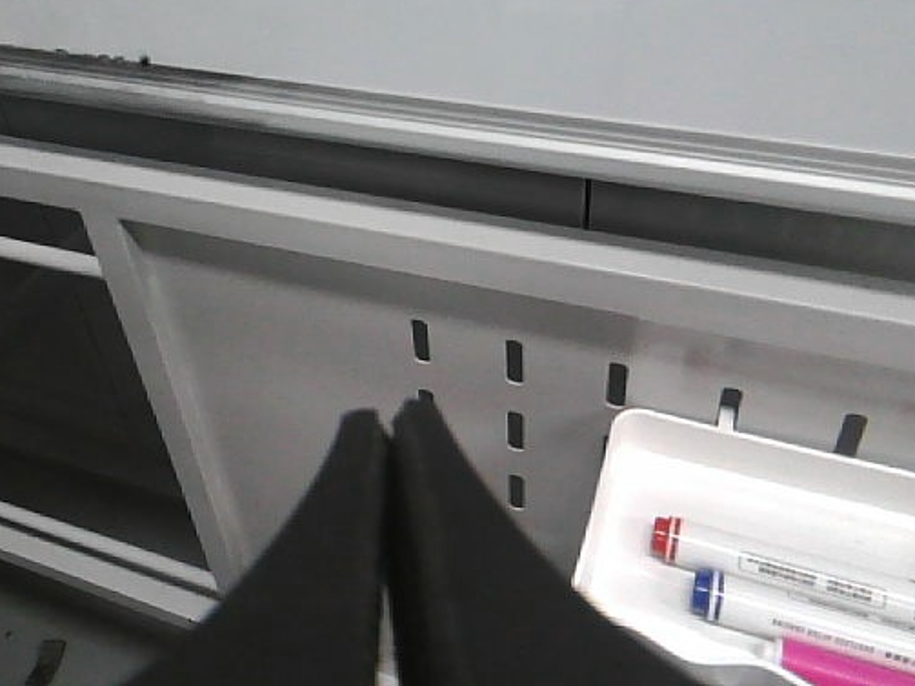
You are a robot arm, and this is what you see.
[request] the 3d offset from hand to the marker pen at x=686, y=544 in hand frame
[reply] right by 10.4 cm, down by 14.5 cm and forward by 15.8 cm
